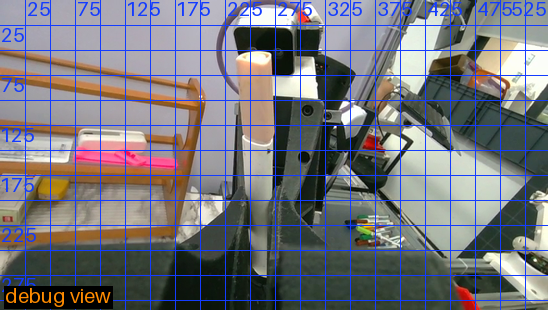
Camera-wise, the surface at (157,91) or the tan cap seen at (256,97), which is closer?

tan cap seen at (256,97)

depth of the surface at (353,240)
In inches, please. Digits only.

29.6

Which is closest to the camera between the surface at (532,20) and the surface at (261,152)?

surface at (261,152)

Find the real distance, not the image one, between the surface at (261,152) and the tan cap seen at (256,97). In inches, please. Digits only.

0.9

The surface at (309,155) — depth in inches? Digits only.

7.1

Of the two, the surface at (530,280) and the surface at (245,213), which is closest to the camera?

surface at (245,213)

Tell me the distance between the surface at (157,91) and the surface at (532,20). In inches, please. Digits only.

115.0

